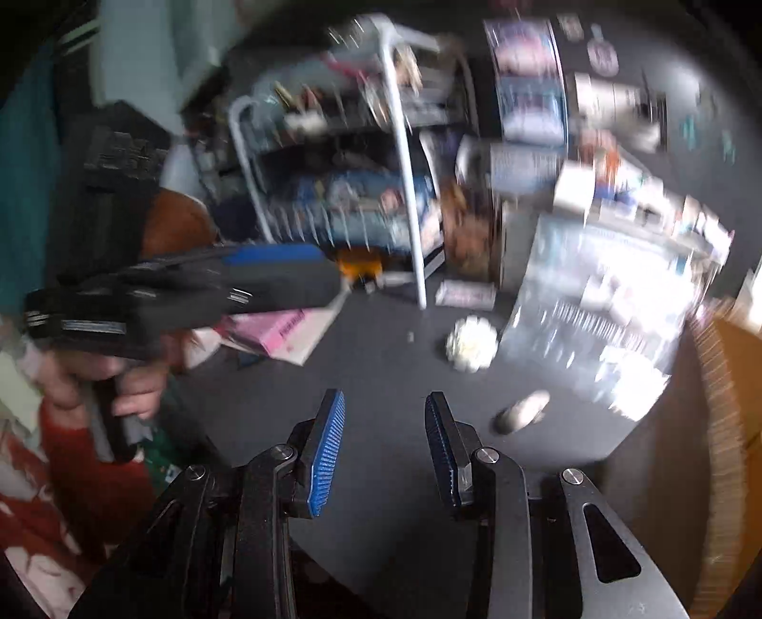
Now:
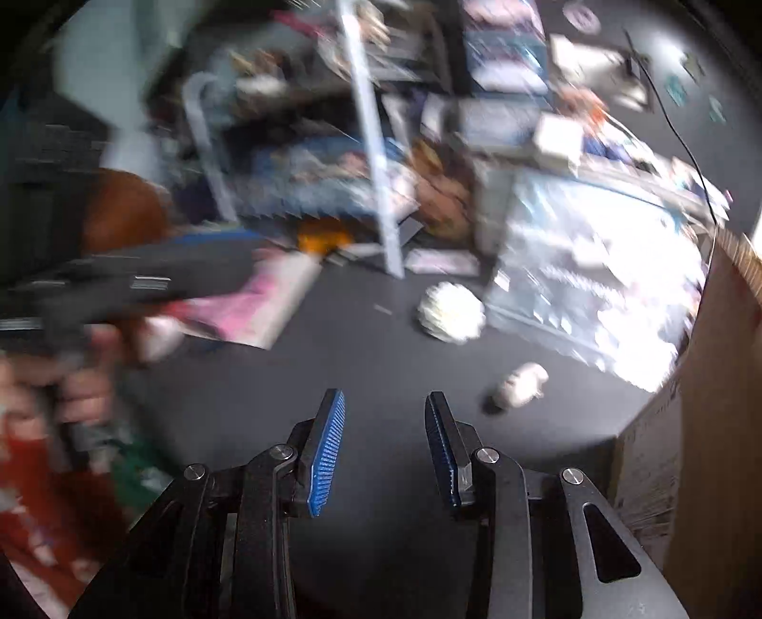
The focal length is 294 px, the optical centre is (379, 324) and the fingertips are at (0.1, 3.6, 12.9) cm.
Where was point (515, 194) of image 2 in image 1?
[533, 236]
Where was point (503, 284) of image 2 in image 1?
[519, 320]
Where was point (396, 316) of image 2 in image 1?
[421, 343]
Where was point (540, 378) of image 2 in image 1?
[544, 401]
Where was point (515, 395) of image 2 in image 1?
[521, 418]
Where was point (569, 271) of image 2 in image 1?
[578, 310]
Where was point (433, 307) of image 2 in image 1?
[453, 336]
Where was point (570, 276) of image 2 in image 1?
[579, 315]
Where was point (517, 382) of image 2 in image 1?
[525, 405]
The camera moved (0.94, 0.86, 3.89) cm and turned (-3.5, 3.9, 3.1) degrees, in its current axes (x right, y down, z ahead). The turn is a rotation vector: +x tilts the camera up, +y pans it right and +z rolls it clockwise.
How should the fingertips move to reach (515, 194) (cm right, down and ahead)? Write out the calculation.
Match in image 1: (533, 236)
Lens distortion: too large to triangulate
Depth by eye ≈ 25.7 cm
Right of the camera ≈ 13.8 cm
Down from the camera ≈ -13.3 cm
From the fingertips = (right, down, depth) − fingertips = (13.8, -13.3, 25.7) − (0.1, 3.6, 12.9) = (13.7, -16.9, 12.8) cm
Would the fingertips close on that exact spot? no
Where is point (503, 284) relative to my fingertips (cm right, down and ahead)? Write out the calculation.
Match in image 1: (519, 320)
Lens distortion: too large to triangulate
Depth by eye ≈ 27.3 cm
Right of the camera ≈ 12.3 cm
Down from the camera ≈ -3.9 cm
From the fingertips = (right, down, depth) − fingertips = (12.3, -3.9, 27.3) − (0.1, 3.6, 12.9) = (12.2, -7.5, 14.4) cm
Would the fingertips close on that exact spot? no
